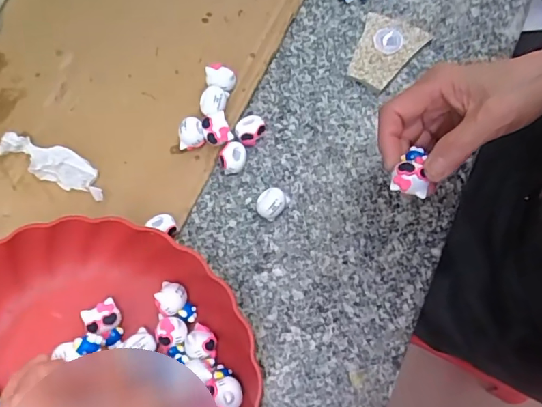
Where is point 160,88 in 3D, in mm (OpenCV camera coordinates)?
(-98, -102, 430)

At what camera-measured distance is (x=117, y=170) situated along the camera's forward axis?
1.356 ft

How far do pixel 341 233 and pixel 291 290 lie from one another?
0.205 ft

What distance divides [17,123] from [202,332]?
0.25 m

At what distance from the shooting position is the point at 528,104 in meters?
0.31

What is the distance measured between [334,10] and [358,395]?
1.109 ft

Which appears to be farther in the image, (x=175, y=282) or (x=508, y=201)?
(x=508, y=201)

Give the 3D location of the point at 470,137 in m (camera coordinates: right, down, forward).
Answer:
(0.128, -0.042, 0.311)

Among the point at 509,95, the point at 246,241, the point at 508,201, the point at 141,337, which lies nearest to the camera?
the point at 509,95

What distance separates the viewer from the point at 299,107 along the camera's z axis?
43.2cm

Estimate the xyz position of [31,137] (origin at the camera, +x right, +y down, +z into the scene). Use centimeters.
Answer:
(-20.8, -5.7, 42.2)

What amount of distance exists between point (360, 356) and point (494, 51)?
0.30 meters

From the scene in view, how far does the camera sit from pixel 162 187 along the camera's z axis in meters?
0.41

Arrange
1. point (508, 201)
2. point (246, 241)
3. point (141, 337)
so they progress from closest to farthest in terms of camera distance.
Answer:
point (141, 337) < point (246, 241) < point (508, 201)

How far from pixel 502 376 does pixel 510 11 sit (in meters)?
0.35

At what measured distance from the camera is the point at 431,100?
1.081ft

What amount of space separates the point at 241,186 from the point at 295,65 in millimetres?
125

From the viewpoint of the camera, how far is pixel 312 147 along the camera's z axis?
0.42m

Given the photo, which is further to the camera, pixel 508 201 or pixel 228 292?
pixel 508 201

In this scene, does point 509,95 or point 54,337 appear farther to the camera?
point 54,337

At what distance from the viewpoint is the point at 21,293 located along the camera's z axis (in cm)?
37.1

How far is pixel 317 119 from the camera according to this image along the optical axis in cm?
42.8

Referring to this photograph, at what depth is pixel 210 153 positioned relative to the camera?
41.1 cm
